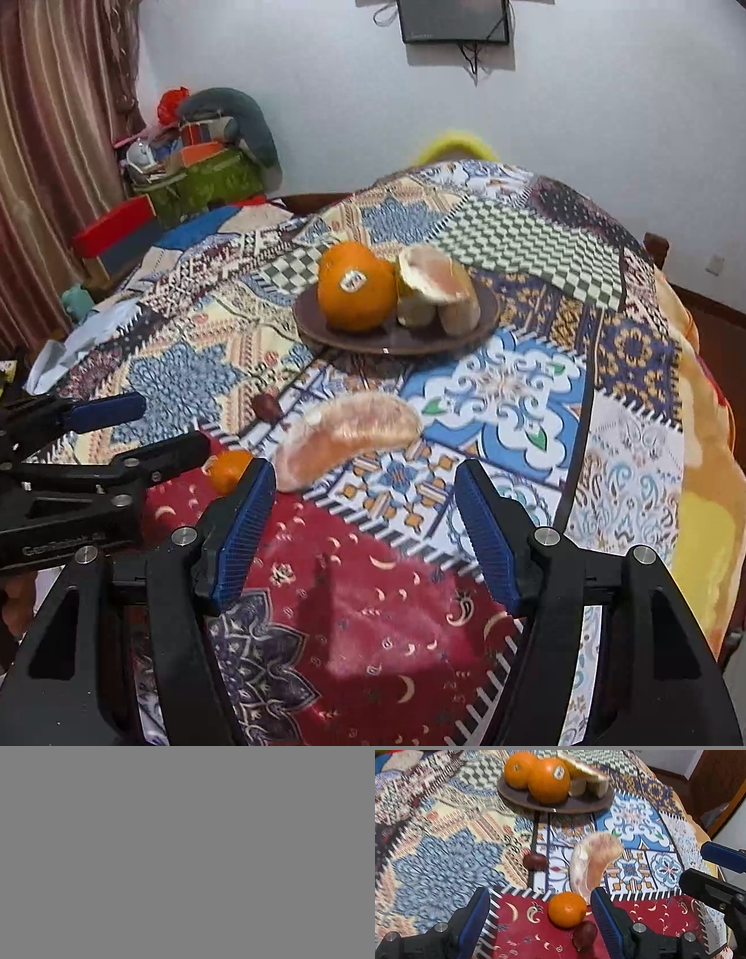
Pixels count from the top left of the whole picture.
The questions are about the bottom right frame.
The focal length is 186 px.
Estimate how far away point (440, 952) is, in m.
0.056
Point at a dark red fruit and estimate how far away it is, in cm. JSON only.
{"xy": [585, 935], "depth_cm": 13.7}
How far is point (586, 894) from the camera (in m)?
0.172
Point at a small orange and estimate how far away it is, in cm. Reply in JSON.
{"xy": [567, 909], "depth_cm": 14.6}
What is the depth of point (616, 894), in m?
0.184
